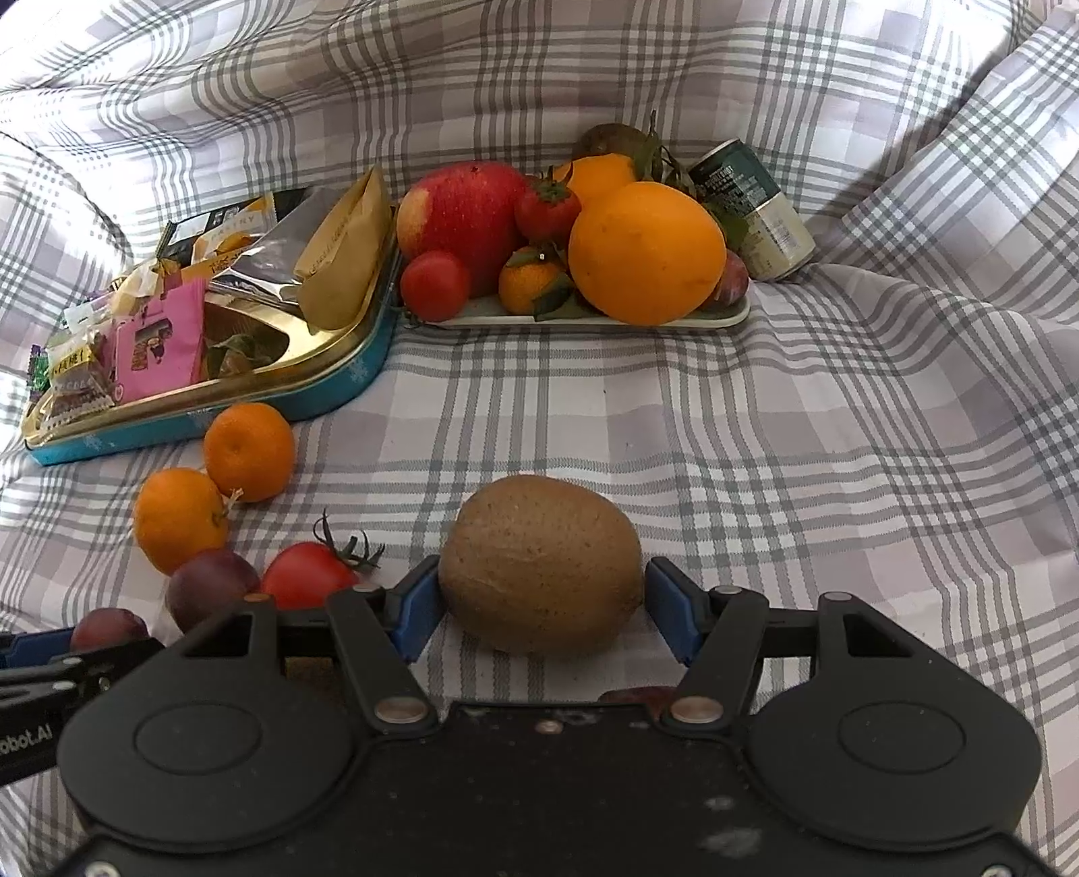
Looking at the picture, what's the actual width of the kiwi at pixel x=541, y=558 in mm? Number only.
56
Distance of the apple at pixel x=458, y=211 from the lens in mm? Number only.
223
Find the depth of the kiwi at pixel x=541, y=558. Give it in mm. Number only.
129
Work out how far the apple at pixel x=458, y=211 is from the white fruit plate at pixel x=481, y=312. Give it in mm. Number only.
53
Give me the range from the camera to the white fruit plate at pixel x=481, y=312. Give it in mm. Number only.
248
